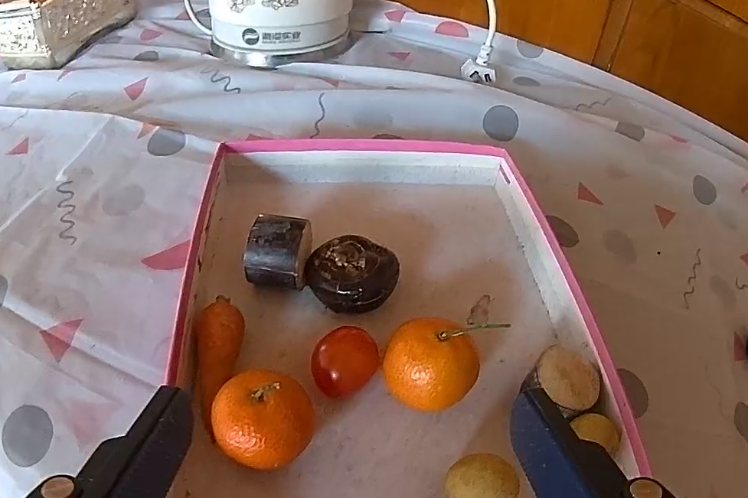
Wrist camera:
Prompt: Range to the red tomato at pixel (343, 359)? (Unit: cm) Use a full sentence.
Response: In this image, the depth of the red tomato at pixel (343, 359) is roughly 19.0 cm.

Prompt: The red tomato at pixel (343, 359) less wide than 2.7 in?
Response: Yes

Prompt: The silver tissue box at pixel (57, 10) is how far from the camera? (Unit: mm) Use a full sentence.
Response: The silver tissue box at pixel (57, 10) appears at a camera distance of 405 mm.

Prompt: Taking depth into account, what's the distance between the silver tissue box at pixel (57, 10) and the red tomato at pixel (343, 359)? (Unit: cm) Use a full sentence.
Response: The segment joining the silver tissue box at pixel (57, 10) and the red tomato at pixel (343, 359) has a length of 51.4 cm.

